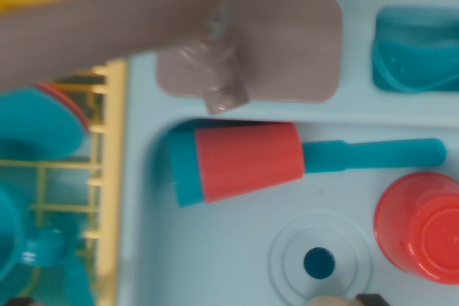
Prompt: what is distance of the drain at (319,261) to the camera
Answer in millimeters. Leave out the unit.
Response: 356

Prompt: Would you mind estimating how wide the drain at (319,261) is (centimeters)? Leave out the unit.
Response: 5.7

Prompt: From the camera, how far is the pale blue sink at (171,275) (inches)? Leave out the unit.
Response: 13.9

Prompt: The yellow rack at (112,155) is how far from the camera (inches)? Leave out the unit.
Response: 11.3

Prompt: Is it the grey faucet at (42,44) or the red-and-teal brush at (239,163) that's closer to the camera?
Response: grey faucet

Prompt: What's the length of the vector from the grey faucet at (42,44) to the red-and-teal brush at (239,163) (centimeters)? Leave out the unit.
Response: 19.7

